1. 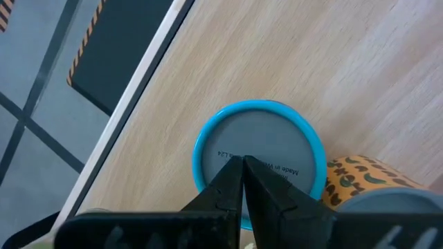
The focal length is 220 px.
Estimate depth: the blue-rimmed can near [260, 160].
9.9 cm

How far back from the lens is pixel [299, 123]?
9.0 cm

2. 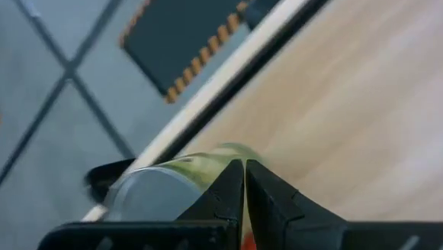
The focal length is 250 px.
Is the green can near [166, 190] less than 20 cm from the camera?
Yes

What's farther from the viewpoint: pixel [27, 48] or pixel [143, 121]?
Pixel [27, 48]

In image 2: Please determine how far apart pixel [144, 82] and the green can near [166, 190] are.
121.2 cm

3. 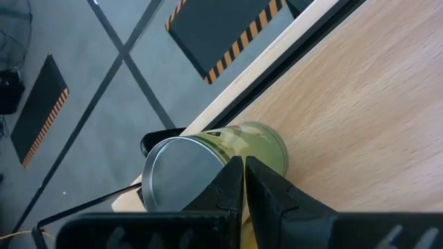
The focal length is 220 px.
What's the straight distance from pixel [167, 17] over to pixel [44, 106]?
165.6 cm

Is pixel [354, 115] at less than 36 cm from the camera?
Yes

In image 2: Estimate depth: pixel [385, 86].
16.2 cm

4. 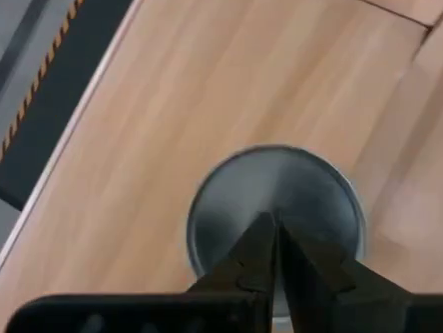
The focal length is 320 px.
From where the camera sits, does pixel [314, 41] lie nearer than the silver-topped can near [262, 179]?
No

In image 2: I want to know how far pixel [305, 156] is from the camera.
18.4 cm

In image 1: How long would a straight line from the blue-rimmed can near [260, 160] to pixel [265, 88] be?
6.6 cm

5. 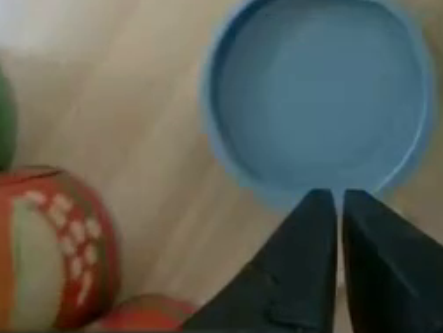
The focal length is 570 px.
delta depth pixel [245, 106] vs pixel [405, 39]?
3.3 cm

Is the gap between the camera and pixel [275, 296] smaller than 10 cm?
Yes

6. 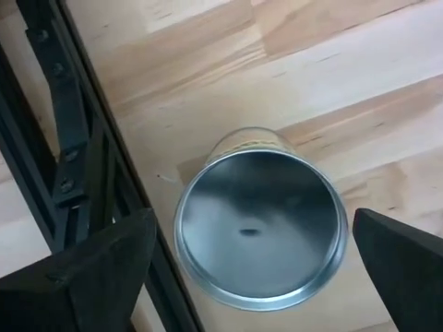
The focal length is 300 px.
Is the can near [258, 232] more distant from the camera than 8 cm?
Yes

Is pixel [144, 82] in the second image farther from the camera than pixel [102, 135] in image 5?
Yes

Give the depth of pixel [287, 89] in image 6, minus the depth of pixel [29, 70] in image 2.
-138.8 cm

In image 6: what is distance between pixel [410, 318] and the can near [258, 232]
5.7 cm

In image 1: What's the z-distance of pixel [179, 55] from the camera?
16.0 cm

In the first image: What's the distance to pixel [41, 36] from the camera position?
114.6 cm

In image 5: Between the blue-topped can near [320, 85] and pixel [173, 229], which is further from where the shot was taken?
Pixel [173, 229]

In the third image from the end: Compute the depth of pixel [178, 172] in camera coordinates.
23.4 cm

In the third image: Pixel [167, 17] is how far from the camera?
131.6 cm

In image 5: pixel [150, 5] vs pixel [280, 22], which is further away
Pixel [150, 5]

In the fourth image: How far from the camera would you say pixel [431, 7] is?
24.2 cm

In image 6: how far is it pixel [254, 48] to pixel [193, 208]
12.6 cm

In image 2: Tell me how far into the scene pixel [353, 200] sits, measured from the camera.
17.3 cm

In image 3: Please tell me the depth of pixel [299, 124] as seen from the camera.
18.7 cm

